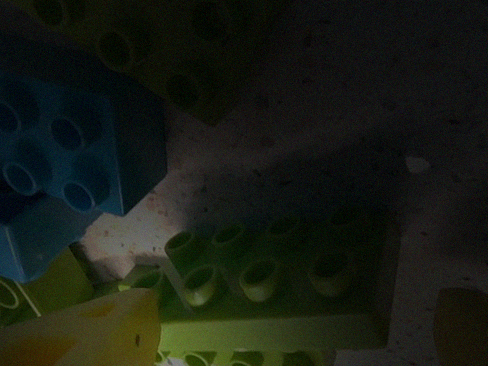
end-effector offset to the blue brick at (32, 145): 6.1 cm left, 2.8 cm up, 2.2 cm forward
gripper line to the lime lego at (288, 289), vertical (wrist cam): 0.4 cm up
